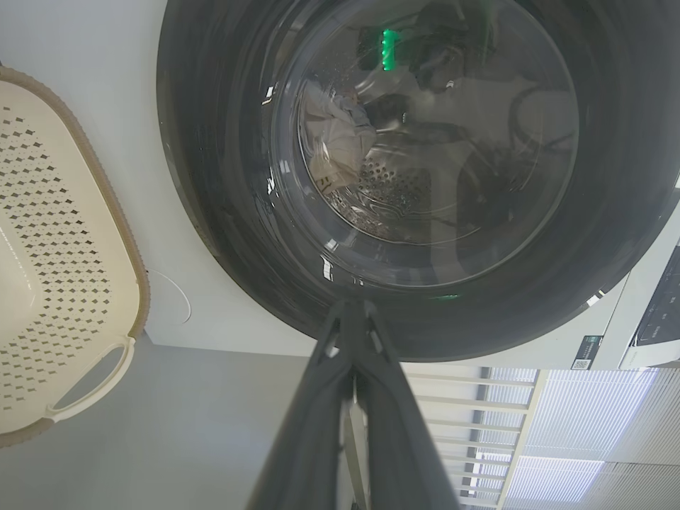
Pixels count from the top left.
camera-to-point (42, 234) minus camera-to-point (555, 129)? Measure in mm. Use a full sentence.
=> Depth-wise, point (42, 234) exceeds point (555, 129) by 96 millimeters.
At what distance from the camera does point (61, 354) appear? Measure in mm. Use a full sentence.
=> The camera is separated from point (61, 354) by 370 millimeters.
How far does point (258, 126) lie from the point of view of this shot? Measure in mm. Use a full sentence.
=> Point (258, 126) appears at a camera distance of 324 millimeters.
From the camera's viewpoint, is point (266, 288) closer in than point (595, 90)? (yes/no)
=> No.
Point (218, 178) — depth? Measure in mm. Use a full sentence.
=> Measured from the camera, point (218, 178) is 335 millimeters away.
